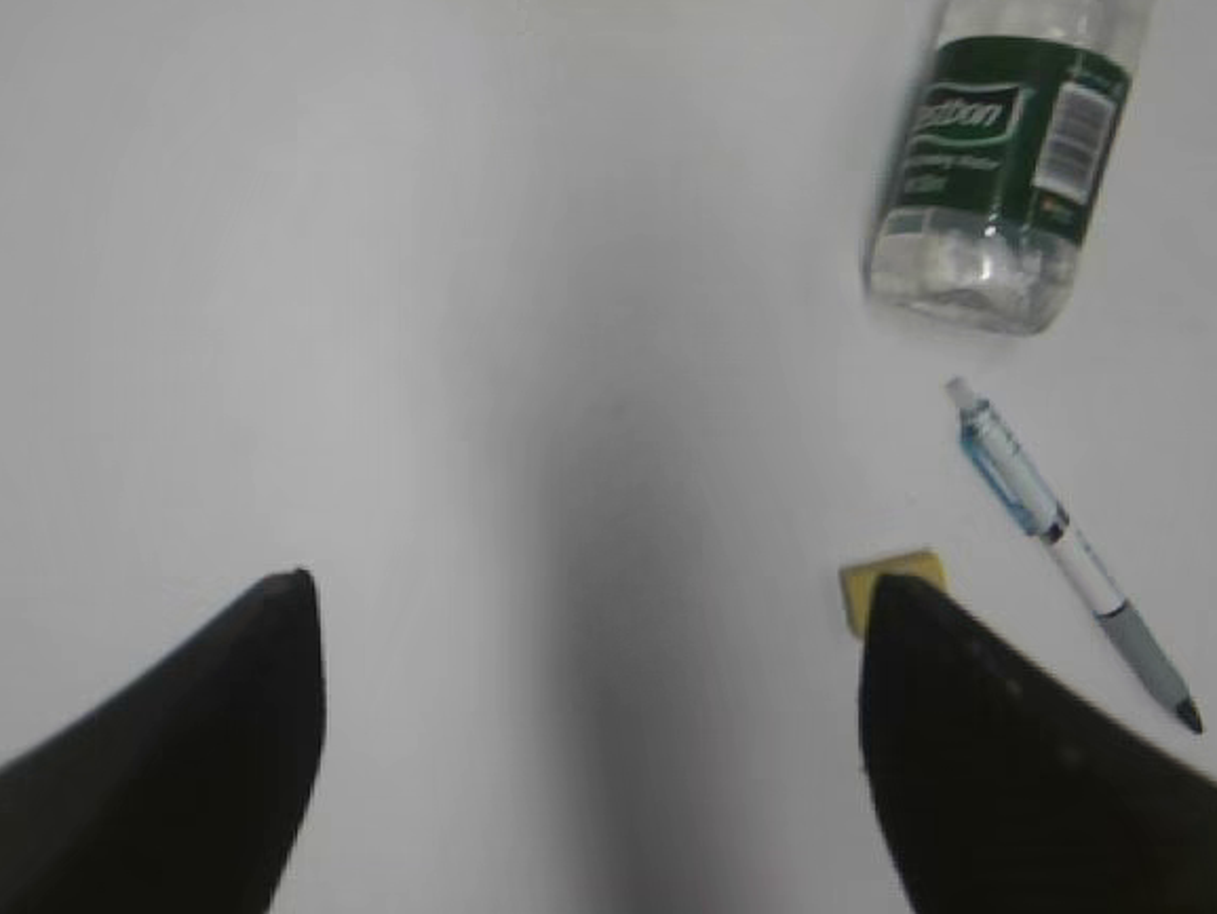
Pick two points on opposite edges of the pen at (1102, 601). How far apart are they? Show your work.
Actual size ≈ 15.0 cm
Edge pixels: (947, 384), (1196, 733)
Size in the image = √((1196 - 947)² + (733 - 384)²) = 429 px
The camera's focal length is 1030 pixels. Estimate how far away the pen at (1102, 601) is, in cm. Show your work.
Distance from the camera = focal length × actual size / size in the image = 1030 × 15.0 / 429 = 36.0 cm
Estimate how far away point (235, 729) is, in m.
0.093
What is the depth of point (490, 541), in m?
0.348
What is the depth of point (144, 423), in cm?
34.0
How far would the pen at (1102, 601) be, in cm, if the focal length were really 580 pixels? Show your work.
Distance from the camera = focal length × actual size / size in the image = 580 × 15.0 / 429 = 20.3 cm
